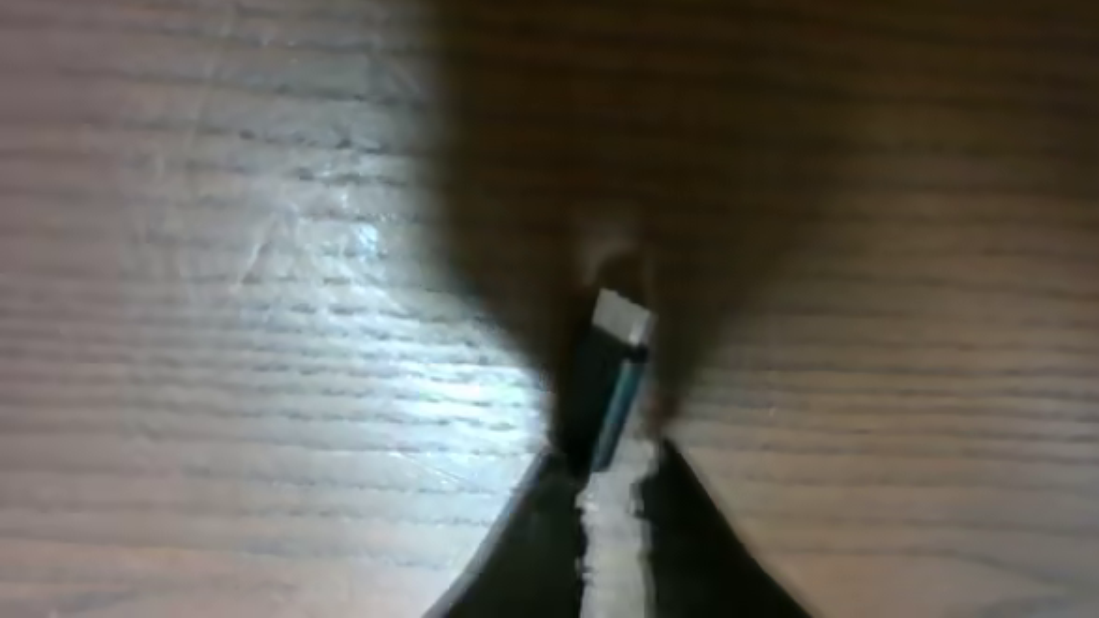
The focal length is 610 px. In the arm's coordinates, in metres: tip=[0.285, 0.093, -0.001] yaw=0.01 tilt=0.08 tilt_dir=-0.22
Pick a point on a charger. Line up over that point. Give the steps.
Charger: pixel (616, 384)
Where the gripper would land: (590, 475)
Offset right in the picture: about 0.004 m
Offset up in the picture: about 0.019 m
Picture right, in the arm's axes = (cos(yaw), sin(yaw)) = (cos(0.01), sin(0.01)) = (1.000, 0.010)
Picture up, in the arm's axes = (-sin(yaw), cos(yaw)) = (-0.010, 1.000)
Move = offset right * picture right + offset up * picture up = 0.004 * (1.000, 0.010) + 0.019 * (-0.010, 1.000) = (0.004, 0.019) m
Target = tip + move = (0.285, 0.093) + (0.004, 0.019) = (0.289, 0.112) m
Length of the move = sqrt(0.004^2 + 0.019^2) = 0.019 m
Lined up already (within 0.02 m)? 0.019 < 0.02, so yes
